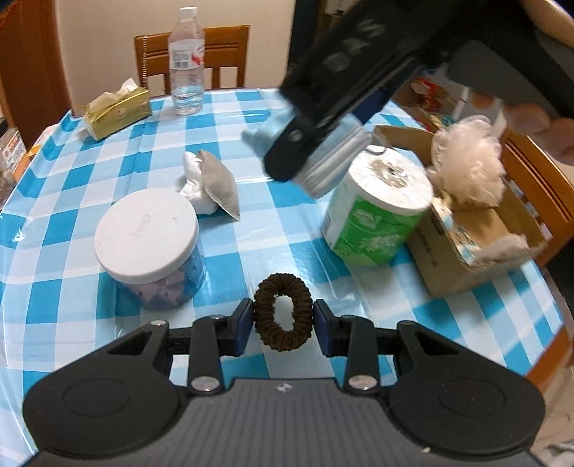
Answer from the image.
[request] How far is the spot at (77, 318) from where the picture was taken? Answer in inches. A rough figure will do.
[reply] Around 8 inches.
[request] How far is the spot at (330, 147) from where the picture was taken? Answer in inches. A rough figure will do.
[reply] Around 6 inches.
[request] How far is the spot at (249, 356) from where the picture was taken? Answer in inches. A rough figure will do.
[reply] Around 9 inches.
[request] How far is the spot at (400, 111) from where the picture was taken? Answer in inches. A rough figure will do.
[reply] Around 24 inches.
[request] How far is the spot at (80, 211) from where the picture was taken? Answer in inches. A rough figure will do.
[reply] Around 12 inches.
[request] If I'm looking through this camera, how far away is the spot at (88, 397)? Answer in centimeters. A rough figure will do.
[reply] That's 4 centimeters.
